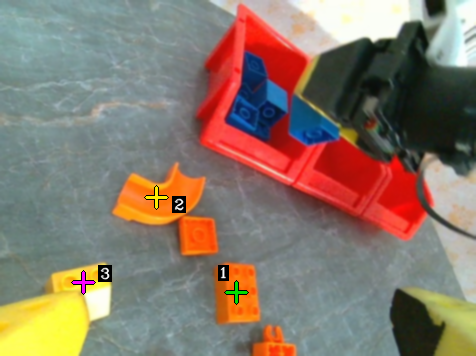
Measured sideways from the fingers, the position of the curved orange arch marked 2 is 2.7 inches to the left.
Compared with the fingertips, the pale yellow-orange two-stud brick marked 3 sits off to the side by 3.6 inches to the left.
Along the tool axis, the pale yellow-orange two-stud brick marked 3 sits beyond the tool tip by 2.9 inches.
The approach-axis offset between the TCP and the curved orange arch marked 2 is 6.4 inches.
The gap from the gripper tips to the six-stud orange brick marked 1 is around 6.8 inches.
